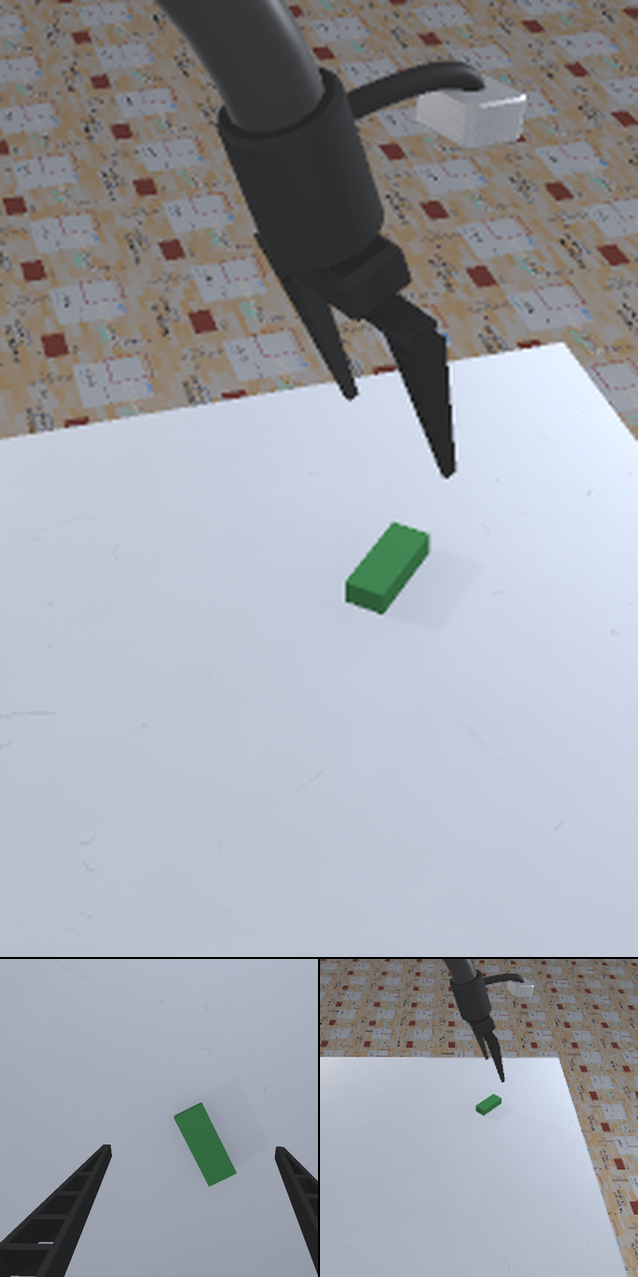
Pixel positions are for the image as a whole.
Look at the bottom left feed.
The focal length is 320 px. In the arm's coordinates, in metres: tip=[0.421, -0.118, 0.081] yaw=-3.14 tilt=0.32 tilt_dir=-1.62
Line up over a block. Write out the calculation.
Block: at (205, 1144)
Spot straight below the gripper: (191, 1127)
Gap right in the picture: about 0.010 m
Gap up in the picture: about -0.012 m
Picture right, in the arm's axes = (cos(yaw), sin(yaw)) = (cos(-3.14), sin(-3.14)) = (-1.000, -0.002)
Picture up, in the arm's axes = (-sin(yaw), cos(yaw)) = (0.002, -1.000)
Move = gap right * picture right + gap up * picture up = 0.010 * (-1.000, -0.002) + (-0.012) * (0.002, -1.000) = (-0.010, 0.012) m
Goal = tip + move = (0.421, -0.118) + (-0.010, 0.012) = (0.411, -0.106) m
Length of the move = sqrt((-0.010)^2 + 0.012^2) = 0.016 m
Lined up to begin with (within 0.02 m)? 0.016 < 0.02, so yes
